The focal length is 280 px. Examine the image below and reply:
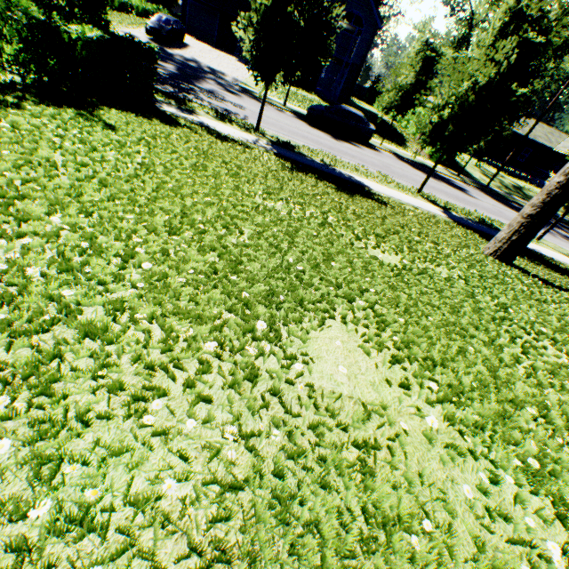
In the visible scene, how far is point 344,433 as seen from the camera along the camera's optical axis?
1989 millimetres

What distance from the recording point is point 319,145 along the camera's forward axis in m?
15.2

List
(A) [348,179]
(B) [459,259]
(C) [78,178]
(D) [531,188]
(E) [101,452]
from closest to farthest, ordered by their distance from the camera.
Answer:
1. (E) [101,452]
2. (C) [78,178]
3. (B) [459,259]
4. (A) [348,179]
5. (D) [531,188]

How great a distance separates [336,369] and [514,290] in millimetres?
5804

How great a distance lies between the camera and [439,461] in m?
2.05

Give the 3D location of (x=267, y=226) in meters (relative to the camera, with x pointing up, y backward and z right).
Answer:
(0.91, -4.46, -0.27)

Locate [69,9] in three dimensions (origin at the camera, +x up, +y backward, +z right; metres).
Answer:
(9.99, -10.33, -7.79)

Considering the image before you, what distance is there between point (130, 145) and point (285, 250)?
415cm

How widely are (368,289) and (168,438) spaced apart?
9.47 ft

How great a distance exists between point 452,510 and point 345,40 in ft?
170

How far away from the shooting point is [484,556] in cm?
162

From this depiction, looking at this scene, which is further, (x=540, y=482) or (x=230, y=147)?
(x=230, y=147)

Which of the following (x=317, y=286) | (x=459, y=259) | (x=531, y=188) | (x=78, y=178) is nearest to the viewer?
(x=317, y=286)

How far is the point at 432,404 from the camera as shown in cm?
245

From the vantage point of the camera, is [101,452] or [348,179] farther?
[348,179]

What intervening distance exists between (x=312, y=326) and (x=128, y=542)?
193cm

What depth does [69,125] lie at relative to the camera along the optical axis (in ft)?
16.9

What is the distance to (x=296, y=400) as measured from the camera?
2.07 metres

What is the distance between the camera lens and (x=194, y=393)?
1.82m

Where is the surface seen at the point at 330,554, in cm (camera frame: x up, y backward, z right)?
(-129, -136, 22)

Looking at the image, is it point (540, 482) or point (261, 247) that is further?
point (261, 247)

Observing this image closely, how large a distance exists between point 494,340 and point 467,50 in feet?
104

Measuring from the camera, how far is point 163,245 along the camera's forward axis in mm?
3045
